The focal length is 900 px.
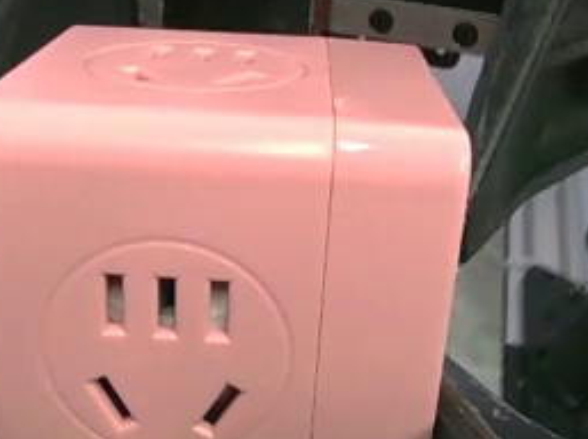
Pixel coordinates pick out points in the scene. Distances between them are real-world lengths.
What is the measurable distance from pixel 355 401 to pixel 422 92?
4.1 centimetres

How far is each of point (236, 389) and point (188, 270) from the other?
1.8cm

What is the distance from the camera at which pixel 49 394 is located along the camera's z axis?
110 millimetres

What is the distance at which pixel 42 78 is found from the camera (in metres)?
0.112

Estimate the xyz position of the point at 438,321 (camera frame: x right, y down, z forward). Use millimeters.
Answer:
(17, 12, 108)

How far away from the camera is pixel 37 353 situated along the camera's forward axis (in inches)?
4.27

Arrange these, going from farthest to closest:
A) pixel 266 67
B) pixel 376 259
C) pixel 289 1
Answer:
1. pixel 289 1
2. pixel 266 67
3. pixel 376 259

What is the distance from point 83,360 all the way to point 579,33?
0.342ft

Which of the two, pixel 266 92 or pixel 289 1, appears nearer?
pixel 266 92

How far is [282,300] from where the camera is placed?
0.348ft

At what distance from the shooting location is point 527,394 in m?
0.519

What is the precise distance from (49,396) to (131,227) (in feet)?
0.084

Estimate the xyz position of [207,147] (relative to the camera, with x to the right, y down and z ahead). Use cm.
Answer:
(-1.0, -0.8, 10.1)

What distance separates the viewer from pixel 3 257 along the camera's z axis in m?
0.104

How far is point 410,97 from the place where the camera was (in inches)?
4.56

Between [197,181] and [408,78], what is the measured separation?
3.9 centimetres

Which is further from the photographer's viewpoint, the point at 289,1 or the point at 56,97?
the point at 289,1

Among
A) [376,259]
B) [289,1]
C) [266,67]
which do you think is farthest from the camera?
[289,1]

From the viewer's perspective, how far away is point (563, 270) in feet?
2.112

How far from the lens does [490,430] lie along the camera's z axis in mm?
102

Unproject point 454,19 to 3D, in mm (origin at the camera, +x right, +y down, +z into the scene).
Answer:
(36, -45, 207)

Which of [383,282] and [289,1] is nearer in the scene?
[383,282]

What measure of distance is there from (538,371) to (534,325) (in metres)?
0.042
